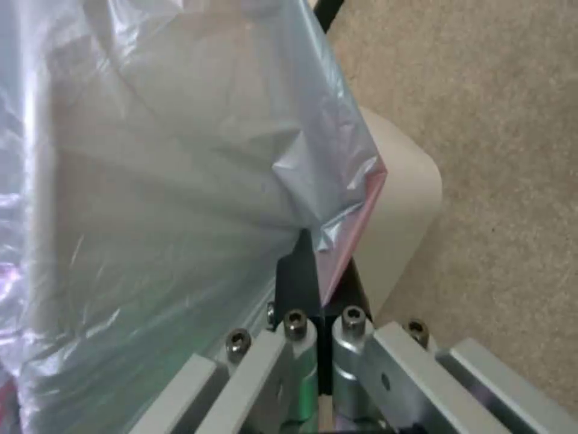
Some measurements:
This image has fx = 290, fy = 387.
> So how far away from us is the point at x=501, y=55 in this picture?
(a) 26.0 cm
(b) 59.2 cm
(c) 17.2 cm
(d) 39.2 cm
(d) 39.2 cm
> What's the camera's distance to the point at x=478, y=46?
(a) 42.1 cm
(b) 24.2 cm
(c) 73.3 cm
(a) 42.1 cm
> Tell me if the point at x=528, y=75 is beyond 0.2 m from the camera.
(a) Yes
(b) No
(a) Yes
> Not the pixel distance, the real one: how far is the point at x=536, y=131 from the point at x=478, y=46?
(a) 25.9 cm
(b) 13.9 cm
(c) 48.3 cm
(b) 13.9 cm
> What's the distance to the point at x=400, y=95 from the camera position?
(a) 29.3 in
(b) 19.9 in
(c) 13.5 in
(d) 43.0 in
(b) 19.9 in
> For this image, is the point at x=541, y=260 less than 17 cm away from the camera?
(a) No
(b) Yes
(a) No
